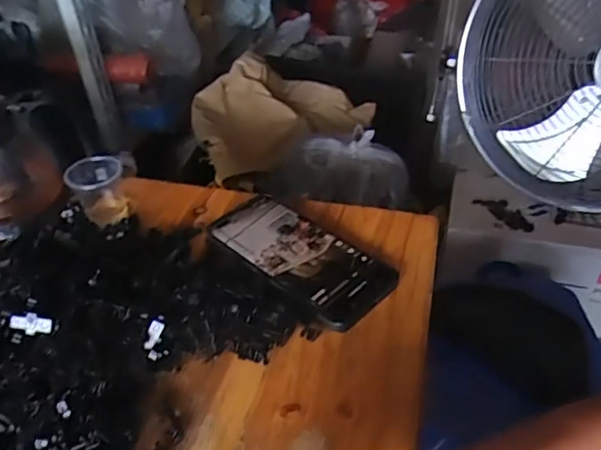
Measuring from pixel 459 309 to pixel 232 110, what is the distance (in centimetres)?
68.6

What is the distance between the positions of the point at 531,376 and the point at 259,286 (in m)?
0.414

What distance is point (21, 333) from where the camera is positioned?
352 mm

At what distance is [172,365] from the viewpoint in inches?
15.02

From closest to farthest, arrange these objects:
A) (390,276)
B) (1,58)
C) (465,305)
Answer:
(390,276) → (465,305) → (1,58)

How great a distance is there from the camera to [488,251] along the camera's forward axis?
2.777 feet

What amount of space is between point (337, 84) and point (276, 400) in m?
1.027

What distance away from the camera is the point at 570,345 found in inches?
25.45

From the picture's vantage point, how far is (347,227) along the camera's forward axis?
19.43 inches

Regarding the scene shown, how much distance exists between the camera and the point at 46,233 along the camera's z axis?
0.482 metres

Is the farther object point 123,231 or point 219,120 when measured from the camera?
point 219,120

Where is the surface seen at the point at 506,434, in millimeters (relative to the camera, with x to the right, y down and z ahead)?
(125, 128, 316)

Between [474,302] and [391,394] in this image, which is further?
[474,302]

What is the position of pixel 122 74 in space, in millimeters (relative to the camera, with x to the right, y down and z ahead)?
(-390, -327, 1193)

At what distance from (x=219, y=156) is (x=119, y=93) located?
42.5 centimetres

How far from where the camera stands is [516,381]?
65.2 centimetres

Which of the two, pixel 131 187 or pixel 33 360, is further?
pixel 131 187

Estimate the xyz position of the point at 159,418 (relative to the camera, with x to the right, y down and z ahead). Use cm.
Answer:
(-9.4, 12.8, 34.6)

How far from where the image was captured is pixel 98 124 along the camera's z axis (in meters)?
1.208

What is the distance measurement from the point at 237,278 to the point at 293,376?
3.81 inches

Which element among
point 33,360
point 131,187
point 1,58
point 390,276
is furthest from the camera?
point 1,58

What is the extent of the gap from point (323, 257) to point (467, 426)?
1.173 ft

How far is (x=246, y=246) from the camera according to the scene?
45.9 centimetres
